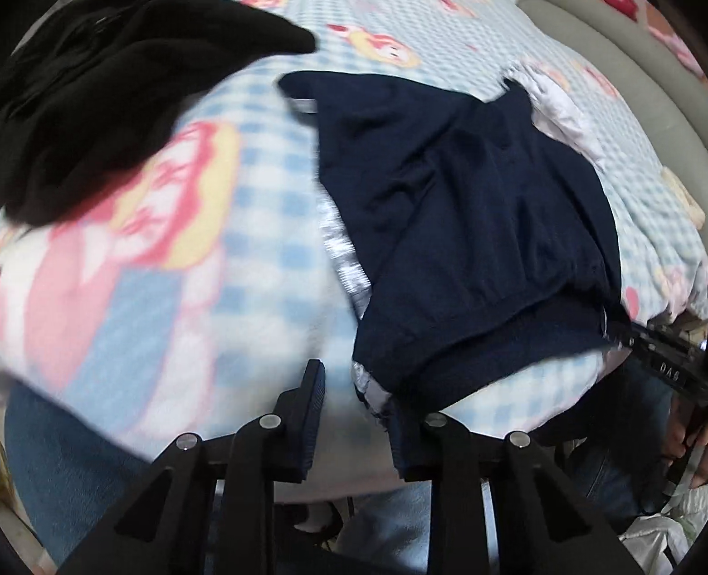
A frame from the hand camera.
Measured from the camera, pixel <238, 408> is 89 mm away.
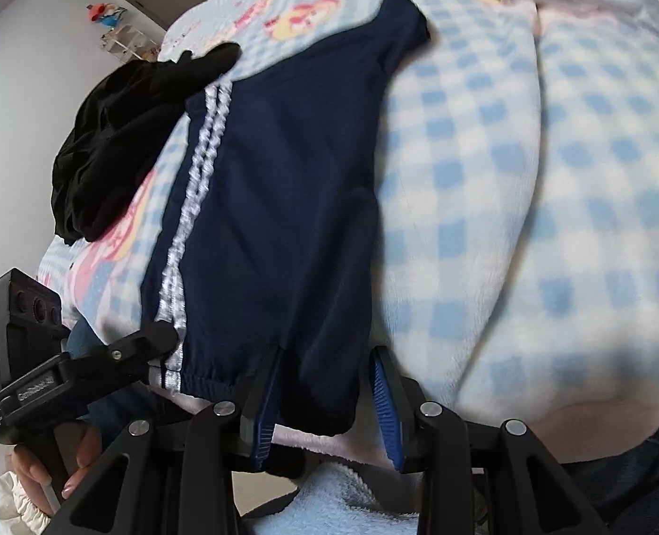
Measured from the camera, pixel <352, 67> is 154 mm away.
